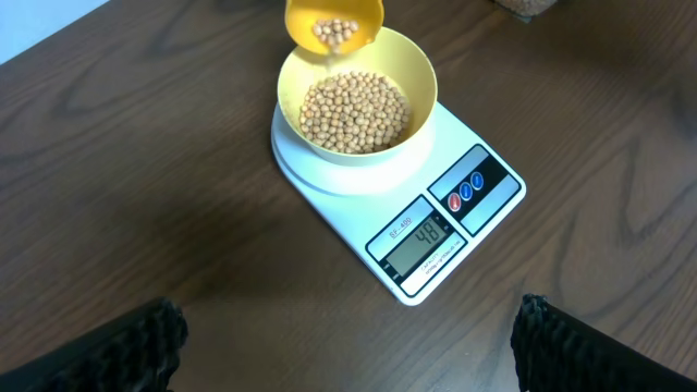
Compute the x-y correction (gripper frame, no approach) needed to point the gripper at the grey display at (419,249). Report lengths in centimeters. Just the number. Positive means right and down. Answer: 5.5, 9.1
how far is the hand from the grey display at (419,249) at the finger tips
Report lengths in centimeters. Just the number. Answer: 19.7
